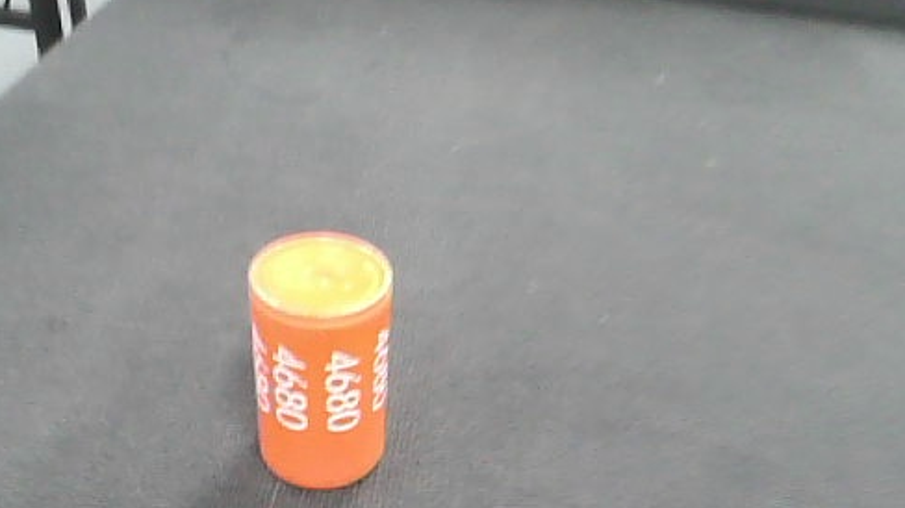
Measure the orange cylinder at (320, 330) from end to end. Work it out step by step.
True size ≈ 8.4 cm
Endpoints: (320, 232), (320, 488)
Apparent size = 488 − 232 = 256 px
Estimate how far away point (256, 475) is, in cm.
31.3
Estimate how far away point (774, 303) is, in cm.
41.9
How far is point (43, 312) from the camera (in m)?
0.38
